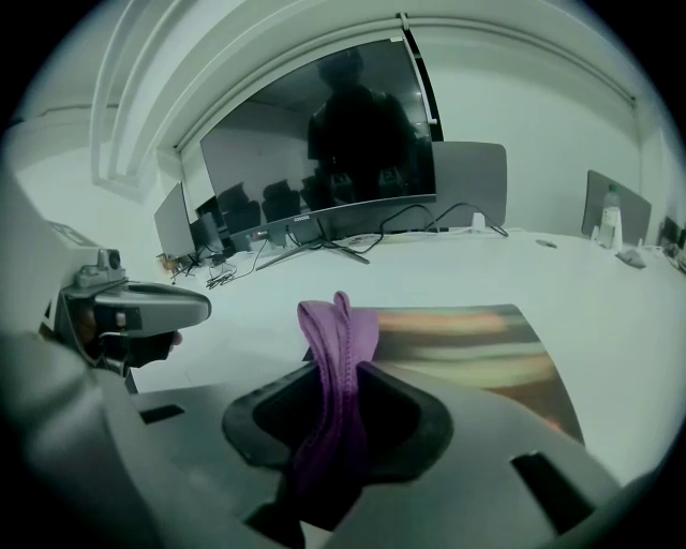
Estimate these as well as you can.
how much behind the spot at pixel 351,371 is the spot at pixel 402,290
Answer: 0.136 meters
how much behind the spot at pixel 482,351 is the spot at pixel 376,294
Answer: 0.123 meters
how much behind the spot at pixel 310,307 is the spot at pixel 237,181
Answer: 0.253 meters
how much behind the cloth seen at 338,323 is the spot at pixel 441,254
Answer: 0.194 meters
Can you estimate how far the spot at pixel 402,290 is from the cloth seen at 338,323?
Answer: 0.150 meters
